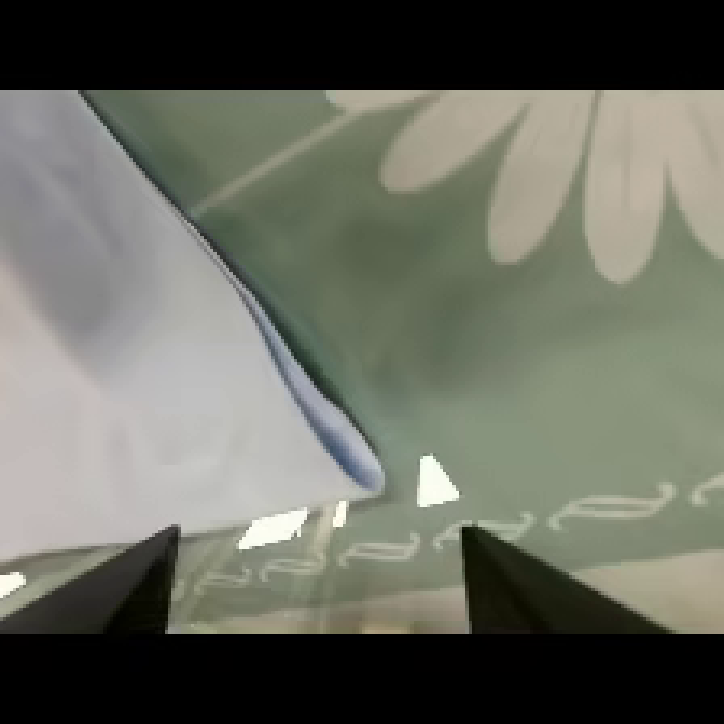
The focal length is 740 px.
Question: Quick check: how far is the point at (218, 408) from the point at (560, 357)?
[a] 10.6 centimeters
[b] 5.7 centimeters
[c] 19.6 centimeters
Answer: a

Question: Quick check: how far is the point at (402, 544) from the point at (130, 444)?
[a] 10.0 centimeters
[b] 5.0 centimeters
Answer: a

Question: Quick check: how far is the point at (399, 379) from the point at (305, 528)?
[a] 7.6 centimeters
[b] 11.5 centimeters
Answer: a

